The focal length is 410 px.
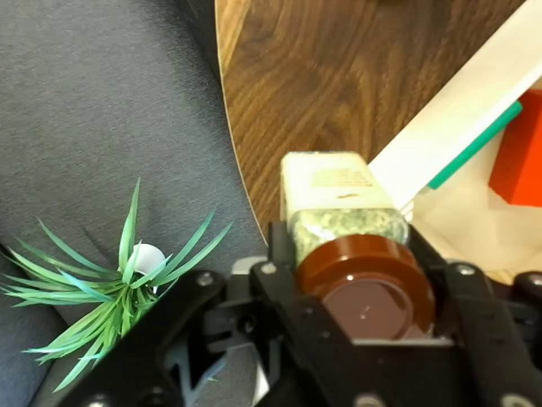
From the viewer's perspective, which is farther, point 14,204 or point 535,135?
point 14,204

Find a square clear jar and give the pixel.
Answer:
(332, 181)

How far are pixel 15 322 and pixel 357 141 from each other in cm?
106.1

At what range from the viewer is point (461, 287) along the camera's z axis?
4.56 inches

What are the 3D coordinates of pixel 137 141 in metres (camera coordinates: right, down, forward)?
(-0.295, -0.138, 0.909)

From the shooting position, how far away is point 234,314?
0.378 feet

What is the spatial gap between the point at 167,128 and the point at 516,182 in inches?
30.65

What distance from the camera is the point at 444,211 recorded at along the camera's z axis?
268mm

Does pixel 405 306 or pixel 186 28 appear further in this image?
pixel 186 28

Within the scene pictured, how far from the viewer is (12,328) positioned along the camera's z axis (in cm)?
99.3

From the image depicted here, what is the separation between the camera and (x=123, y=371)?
0.084 metres

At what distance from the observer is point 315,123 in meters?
0.249

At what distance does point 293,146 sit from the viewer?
0.255m

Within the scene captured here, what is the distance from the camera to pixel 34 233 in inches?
39.65

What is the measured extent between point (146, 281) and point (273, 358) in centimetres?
72.4

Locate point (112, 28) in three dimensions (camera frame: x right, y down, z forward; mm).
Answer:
(-316, -349, 823)

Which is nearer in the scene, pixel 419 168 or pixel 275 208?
pixel 419 168

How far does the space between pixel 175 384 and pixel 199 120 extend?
34.17 inches
